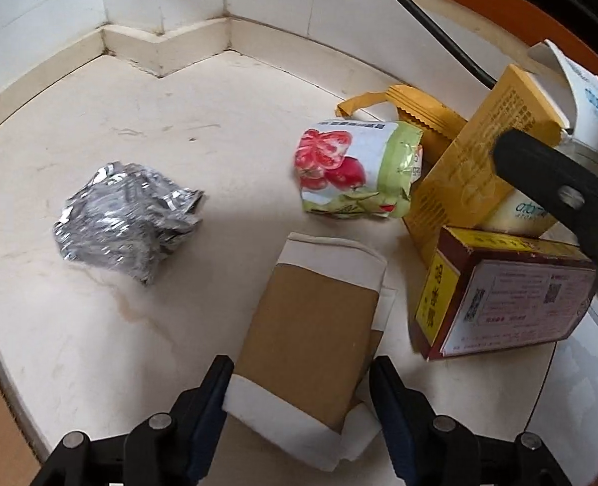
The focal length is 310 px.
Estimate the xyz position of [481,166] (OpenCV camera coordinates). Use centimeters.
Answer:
(7.3, -3.3, 10.7)

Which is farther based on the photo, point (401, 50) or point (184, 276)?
point (401, 50)

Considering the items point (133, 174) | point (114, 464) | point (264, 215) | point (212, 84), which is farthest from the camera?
point (212, 84)

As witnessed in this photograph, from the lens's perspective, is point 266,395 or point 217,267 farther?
point 217,267

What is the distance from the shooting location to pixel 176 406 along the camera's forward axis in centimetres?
7.6

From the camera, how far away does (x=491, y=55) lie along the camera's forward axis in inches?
5.00

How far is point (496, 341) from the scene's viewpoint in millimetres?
119

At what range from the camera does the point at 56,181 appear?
0.160 metres

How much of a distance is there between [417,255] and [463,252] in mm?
62

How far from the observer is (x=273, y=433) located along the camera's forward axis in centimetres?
8.4

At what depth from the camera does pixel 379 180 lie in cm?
13.3

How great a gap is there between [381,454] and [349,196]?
117 millimetres

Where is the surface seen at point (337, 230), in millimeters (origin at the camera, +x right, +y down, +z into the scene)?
(20, -6, 161)

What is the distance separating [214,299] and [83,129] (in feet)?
0.615

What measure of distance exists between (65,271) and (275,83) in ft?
0.675

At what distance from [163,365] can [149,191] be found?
8.0cm

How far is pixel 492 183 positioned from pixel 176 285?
0.142 metres

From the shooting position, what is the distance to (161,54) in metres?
0.212

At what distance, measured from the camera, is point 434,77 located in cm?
16.5

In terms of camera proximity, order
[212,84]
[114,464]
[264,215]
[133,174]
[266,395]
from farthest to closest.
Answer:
[212,84] > [264,215] > [133,174] > [266,395] > [114,464]

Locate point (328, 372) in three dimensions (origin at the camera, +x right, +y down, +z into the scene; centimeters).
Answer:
(1.0, 4.3, 9.7)

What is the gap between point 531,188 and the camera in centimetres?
7.1

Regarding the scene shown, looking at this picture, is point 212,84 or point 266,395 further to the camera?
point 212,84
